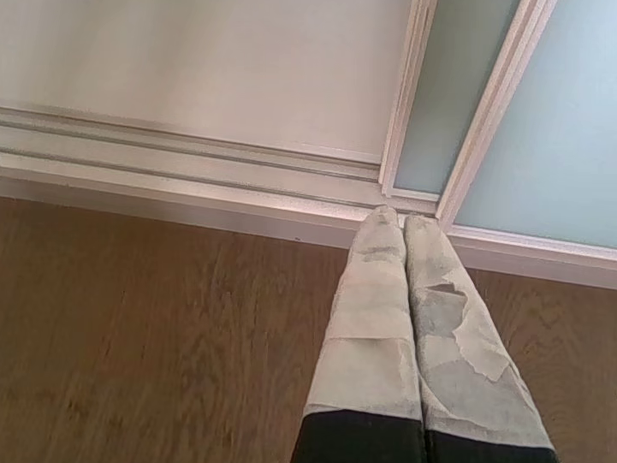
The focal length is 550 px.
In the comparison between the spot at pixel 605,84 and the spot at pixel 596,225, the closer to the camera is the spot at pixel 605,84.
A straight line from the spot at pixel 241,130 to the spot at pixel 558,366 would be 54.3 cm long.
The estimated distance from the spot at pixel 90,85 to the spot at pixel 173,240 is 25.1 cm.
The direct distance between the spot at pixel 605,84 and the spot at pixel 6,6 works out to 84.7 cm.
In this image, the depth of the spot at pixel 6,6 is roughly 87.1 cm.
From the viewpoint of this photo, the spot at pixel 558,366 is 71.8 cm away.
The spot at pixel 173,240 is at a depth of 78.5 cm.
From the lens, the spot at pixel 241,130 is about 77.9 cm away.
